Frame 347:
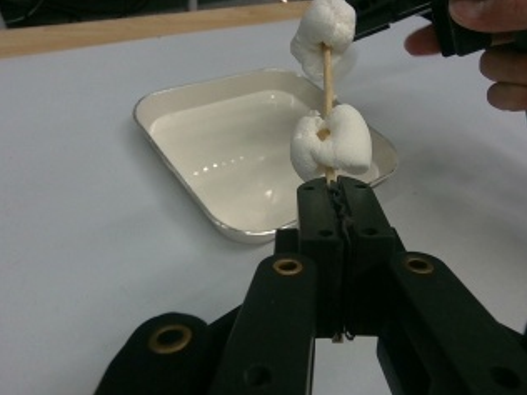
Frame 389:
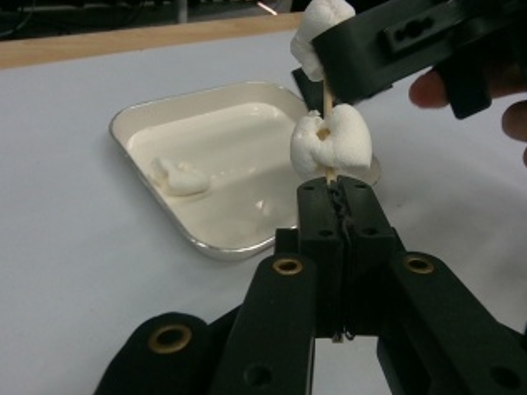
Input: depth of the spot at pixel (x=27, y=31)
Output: 61.6 inches.
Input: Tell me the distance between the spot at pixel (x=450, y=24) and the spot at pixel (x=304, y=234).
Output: 3.3 inches.
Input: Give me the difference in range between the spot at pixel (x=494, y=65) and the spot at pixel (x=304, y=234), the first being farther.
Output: 2.8 inches.
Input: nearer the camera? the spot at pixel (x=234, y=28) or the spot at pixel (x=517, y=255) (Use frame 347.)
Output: The spot at pixel (x=517, y=255).
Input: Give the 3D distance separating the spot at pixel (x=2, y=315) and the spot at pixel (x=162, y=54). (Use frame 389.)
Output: 10.9 inches.
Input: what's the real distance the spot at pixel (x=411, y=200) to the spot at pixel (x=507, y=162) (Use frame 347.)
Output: 4.9 inches.
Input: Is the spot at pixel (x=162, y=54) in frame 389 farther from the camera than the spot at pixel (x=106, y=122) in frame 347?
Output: Yes.
